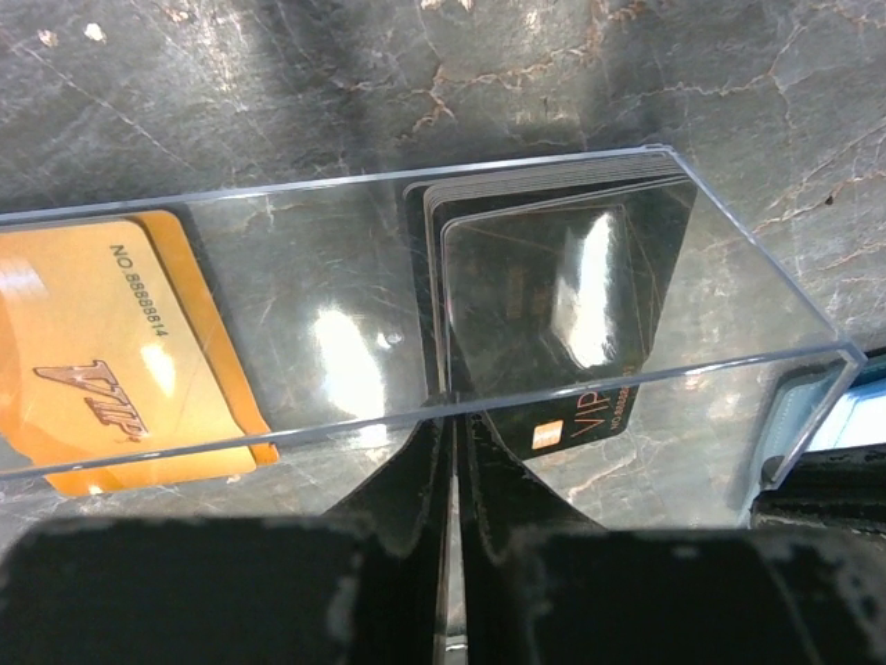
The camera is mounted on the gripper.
The distance separating the orange-gold card from the fingertips is 0.089 m.
